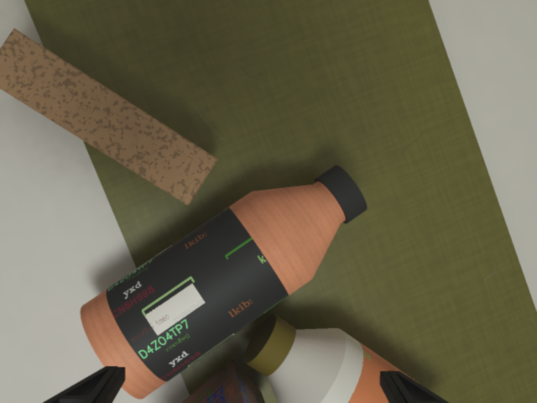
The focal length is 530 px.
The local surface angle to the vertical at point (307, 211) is 58 degrees.
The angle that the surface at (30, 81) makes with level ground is 0 degrees.
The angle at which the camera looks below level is 81 degrees.
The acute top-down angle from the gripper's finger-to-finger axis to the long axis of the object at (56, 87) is 31 degrees.
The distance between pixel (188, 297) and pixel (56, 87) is 118 mm.
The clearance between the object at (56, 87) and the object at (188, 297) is 13 mm.
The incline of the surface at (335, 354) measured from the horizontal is 52 degrees.
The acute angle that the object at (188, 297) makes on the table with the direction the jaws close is 35 degrees.
